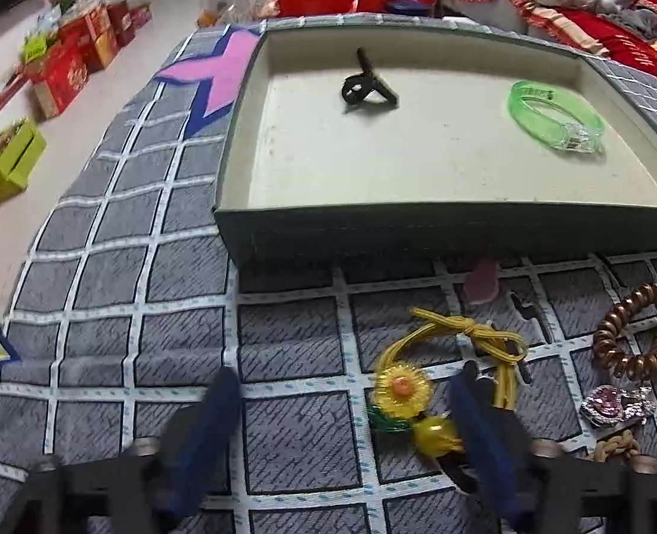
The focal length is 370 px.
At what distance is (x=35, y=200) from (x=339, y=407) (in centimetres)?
151.3

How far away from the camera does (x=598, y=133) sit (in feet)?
0.626

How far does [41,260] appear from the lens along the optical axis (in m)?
0.161

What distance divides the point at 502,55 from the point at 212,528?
0.362 meters

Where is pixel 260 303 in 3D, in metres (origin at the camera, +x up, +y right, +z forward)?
(-0.014, -0.027, 0.142)

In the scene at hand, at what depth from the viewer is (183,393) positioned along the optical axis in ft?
0.396

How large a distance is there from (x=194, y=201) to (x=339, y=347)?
0.353ft

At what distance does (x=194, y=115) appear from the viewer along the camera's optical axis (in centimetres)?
23.1

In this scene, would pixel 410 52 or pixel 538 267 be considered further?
pixel 410 52

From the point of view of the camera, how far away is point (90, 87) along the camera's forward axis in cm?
162.8

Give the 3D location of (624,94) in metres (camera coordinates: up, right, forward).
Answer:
(0.145, 0.239, 0.203)

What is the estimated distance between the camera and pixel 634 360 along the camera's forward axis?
0.101m

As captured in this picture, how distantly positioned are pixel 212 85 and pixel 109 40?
8.147 ft

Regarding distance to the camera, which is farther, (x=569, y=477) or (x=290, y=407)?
(x=290, y=407)

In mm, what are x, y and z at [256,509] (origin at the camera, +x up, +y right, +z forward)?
(-77, -24, 97)

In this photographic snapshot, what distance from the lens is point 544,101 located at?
0.758ft

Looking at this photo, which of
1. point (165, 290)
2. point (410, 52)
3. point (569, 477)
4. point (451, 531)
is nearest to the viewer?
point (569, 477)

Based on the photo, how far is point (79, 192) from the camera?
7.48 inches

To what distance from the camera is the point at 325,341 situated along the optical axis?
131mm

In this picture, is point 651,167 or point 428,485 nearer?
point 428,485

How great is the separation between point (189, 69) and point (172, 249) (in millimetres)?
219

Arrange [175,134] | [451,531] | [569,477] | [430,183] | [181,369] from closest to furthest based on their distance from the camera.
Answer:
[569,477] < [451,531] < [181,369] < [430,183] < [175,134]

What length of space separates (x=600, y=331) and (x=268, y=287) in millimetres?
140
